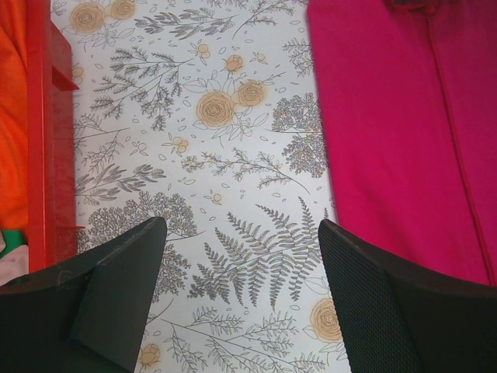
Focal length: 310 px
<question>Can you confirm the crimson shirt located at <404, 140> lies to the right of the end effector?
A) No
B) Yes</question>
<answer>B</answer>
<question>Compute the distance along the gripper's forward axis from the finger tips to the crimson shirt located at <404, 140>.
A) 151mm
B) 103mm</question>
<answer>A</answer>
